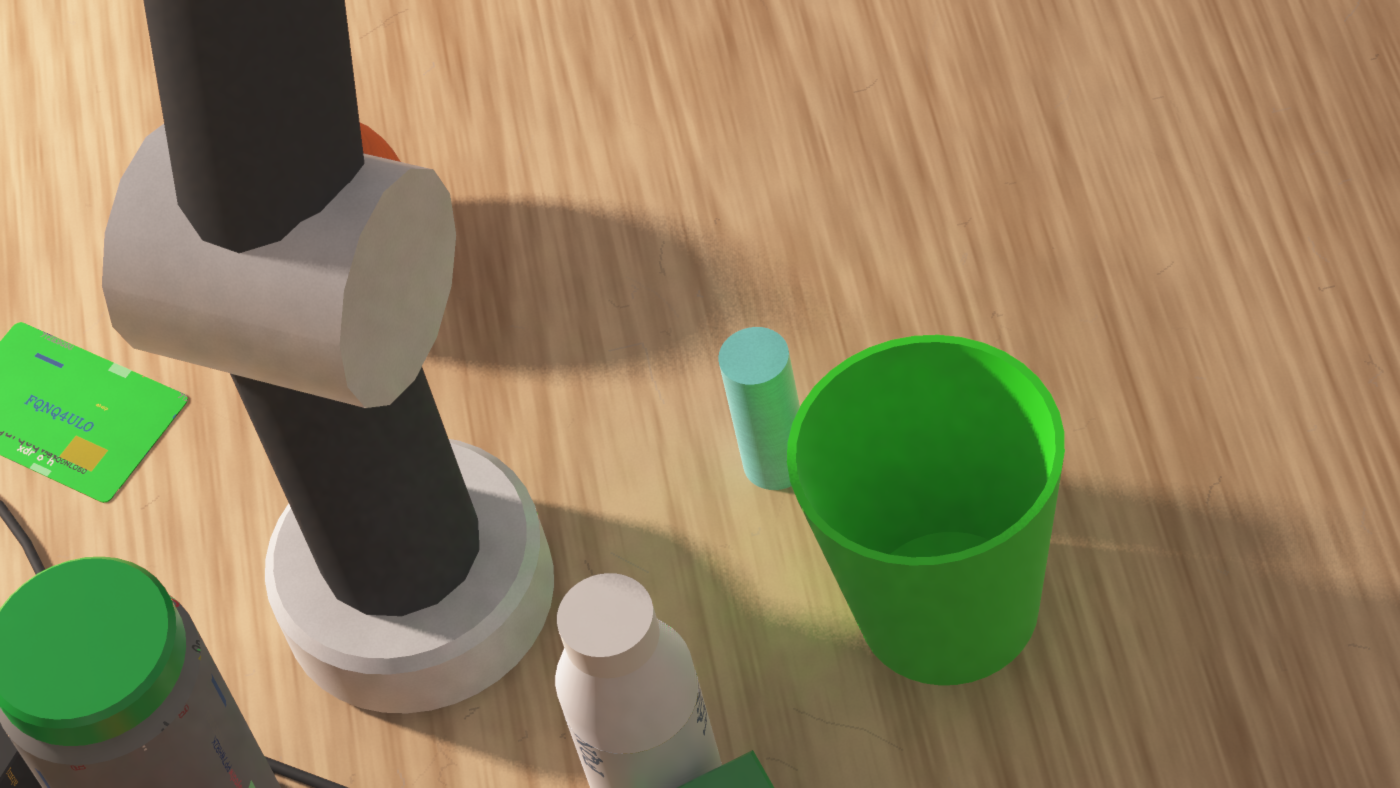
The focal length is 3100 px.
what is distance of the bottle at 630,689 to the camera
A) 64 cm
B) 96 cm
B) 96 cm
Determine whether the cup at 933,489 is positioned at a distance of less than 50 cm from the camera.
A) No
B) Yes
A) No
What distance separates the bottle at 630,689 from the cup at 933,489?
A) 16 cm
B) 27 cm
A) 16 cm
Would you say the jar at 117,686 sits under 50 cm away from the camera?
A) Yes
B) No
B) No
